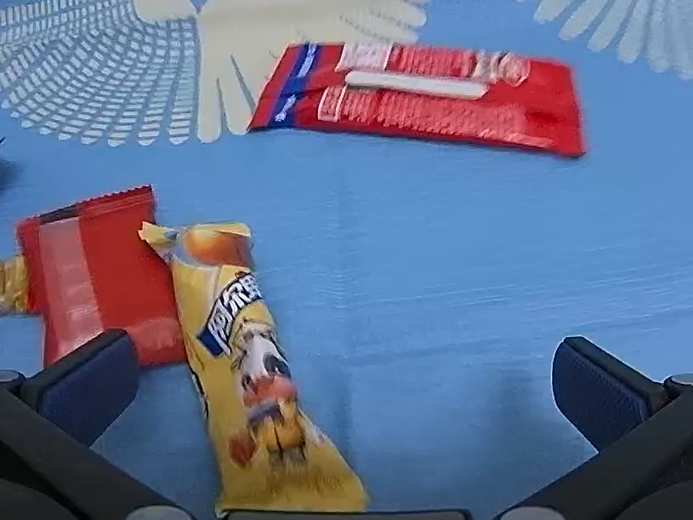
To stretch a string straight from the camera to one object, which needs the shorter string, the flat red packet at (422,105) or the yellow bar?
A. the flat red packet
B. the yellow bar
Answer: B. the yellow bar
Working up from the photo's lower edge, would the flat red packet at (422,105) be met later than the yellow bar?
A. no
B. yes
Answer: B. yes
To touch the flat red packet at (422,105), would the camera have to travel farther than the yellow bar is from it?
A. no
B. yes
Answer: B. yes
If this photo were turned upside down, would the yellow bar show up to the left or right of the flat red packet at (422,105)?
A. right
B. left
Answer: A. right
With image rows numbered from the top starting at zero, is the row number of the yellow bar larger than that of the flat red packet at (422,105)?
A. yes
B. no
Answer: A. yes
Would a leftward swipe starting at the flat red packet at (422,105), as seen by the camera, head toward the yellow bar?
A. yes
B. no
Answer: A. yes
